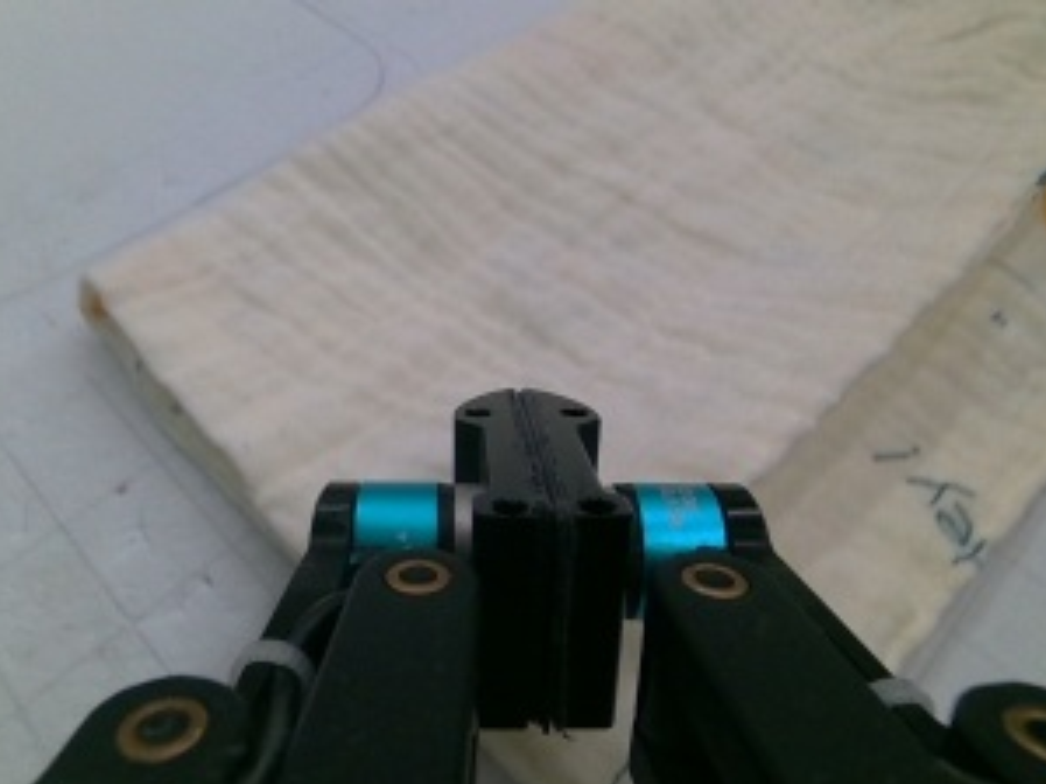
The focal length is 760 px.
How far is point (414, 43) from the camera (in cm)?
22.4
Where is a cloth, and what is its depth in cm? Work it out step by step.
Position in the image: (652, 218)
Opposite edges: (99, 330), (1044, 330)
Span in the image = 1044 − 99 = 945 px
Actual span ≈ 20.6 cm
Distance from the camera = focal length × actual span / span in the image = 760 × 20.6 / 945 = 16.6 cm
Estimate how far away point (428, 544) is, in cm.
8.4
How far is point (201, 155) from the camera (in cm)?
19.3
